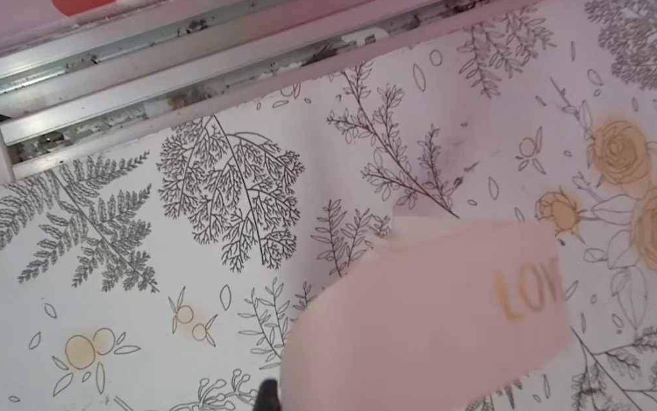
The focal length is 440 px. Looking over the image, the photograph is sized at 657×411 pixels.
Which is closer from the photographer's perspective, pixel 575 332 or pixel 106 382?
pixel 106 382

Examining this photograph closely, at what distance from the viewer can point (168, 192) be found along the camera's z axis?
0.583 ft

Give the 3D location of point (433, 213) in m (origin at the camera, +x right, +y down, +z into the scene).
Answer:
(0.044, 0.002, 0.199)

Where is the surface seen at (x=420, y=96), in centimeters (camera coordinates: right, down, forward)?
(3.9, -4.5, 19.5)

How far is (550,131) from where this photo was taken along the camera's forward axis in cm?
20.7

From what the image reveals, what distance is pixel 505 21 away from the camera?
0.199 m

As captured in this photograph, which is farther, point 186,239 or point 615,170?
point 615,170

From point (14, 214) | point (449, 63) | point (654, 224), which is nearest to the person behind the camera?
point (14, 214)

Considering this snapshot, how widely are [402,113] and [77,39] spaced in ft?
0.539

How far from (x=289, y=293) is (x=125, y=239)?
0.232 ft

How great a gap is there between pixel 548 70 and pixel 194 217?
169 mm

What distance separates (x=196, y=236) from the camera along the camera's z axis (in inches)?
7.12

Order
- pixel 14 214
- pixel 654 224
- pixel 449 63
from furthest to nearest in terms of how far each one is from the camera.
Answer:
pixel 654 224 > pixel 449 63 > pixel 14 214

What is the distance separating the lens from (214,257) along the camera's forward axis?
0.183 m

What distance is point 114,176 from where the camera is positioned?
173 mm

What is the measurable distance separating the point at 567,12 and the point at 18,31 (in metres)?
0.260

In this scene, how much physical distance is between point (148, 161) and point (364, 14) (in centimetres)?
11.8

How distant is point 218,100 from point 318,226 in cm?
6.8

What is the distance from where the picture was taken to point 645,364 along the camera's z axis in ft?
0.725

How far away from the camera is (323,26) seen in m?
0.203

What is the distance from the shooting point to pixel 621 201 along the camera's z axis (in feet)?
0.705

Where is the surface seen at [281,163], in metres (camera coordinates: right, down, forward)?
(-0.021, -0.017, 0.185)

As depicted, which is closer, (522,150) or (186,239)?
(186,239)
